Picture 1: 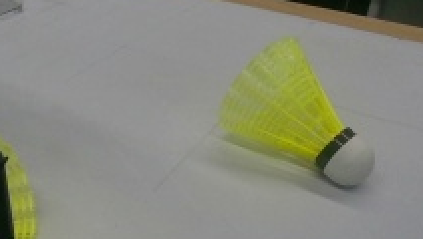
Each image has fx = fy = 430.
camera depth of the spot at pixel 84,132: 0.258 m.
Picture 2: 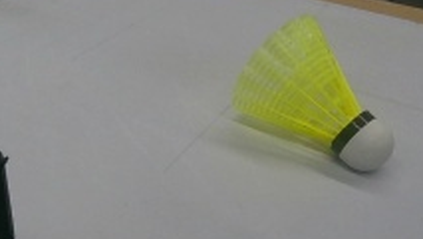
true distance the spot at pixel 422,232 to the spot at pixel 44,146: 0.188 m.
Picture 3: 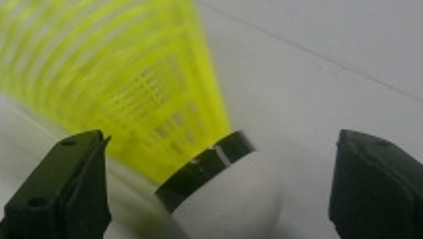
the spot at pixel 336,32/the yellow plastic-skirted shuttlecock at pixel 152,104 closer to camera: The yellow plastic-skirted shuttlecock at pixel 152,104.
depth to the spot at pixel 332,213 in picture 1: 0.214 m.
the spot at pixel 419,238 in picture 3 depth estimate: 0.067 m.
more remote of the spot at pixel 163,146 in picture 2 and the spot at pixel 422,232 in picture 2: The spot at pixel 163,146 in picture 2.
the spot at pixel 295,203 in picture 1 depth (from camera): 0.218 m.
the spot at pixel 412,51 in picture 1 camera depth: 0.386 m.
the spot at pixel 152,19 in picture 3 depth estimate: 0.096 m.
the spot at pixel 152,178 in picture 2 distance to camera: 0.210 m.
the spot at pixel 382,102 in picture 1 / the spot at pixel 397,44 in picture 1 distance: 0.111 m.
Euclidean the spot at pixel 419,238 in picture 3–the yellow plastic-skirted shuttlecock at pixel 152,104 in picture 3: 0.059 m.
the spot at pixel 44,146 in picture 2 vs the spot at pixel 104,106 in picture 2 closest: The spot at pixel 44,146 in picture 2.
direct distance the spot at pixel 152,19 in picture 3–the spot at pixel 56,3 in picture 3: 0.020 m.
